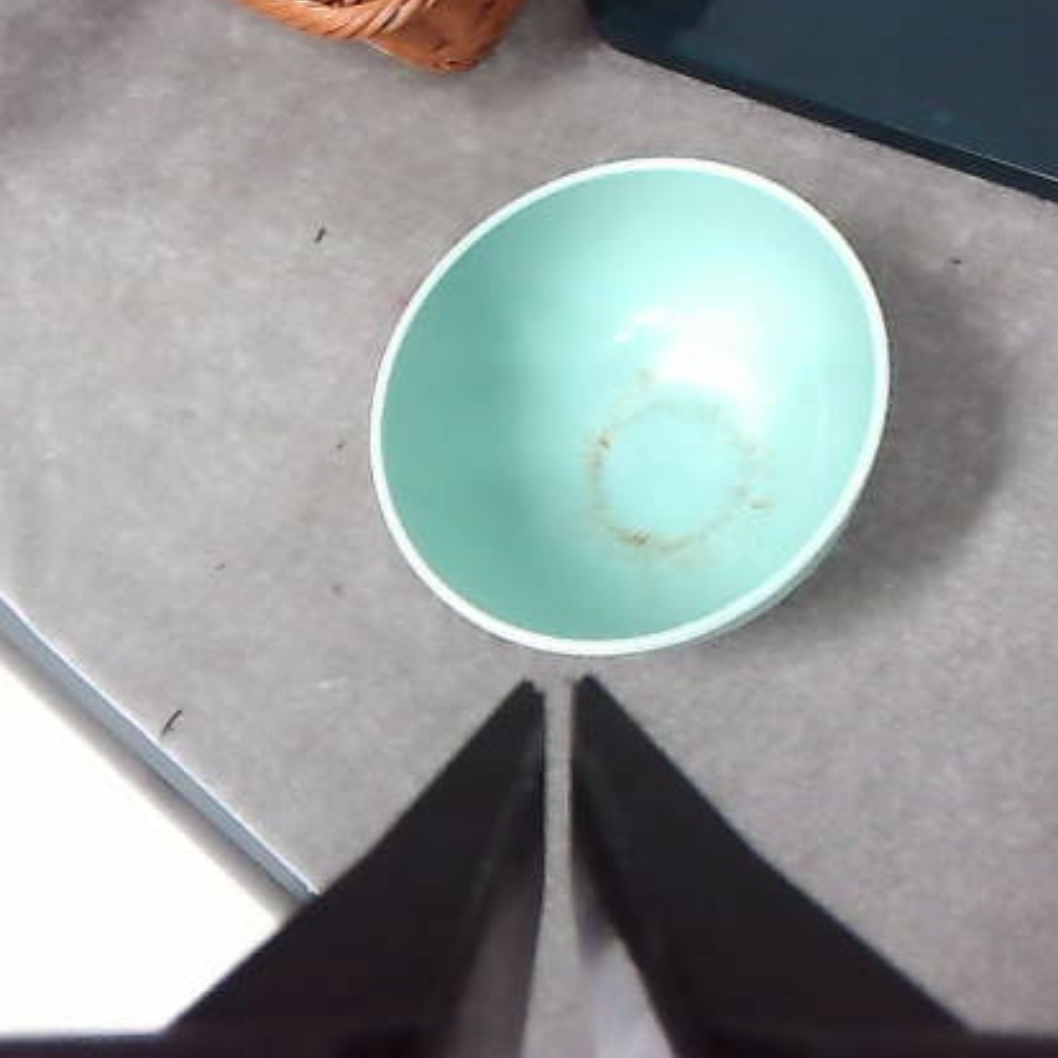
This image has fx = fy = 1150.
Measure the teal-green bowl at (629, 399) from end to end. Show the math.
Physical size ≈ 12.4 cm
Endpoints: (374, 406), (885, 406)
Size in the image = 885 - 374 = 511 px
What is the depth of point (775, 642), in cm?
28.0
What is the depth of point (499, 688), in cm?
30.1
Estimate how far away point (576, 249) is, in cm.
30.8
